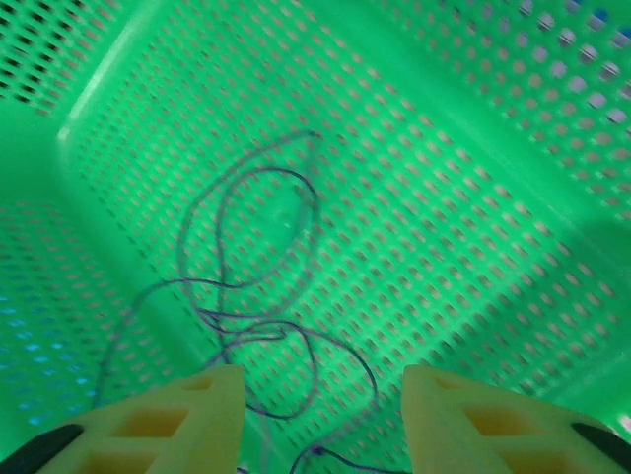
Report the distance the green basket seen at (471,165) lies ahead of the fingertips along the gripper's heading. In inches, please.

4.0

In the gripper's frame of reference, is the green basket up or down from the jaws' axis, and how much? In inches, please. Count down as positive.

-1.0

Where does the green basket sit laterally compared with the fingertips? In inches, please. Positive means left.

-2.6

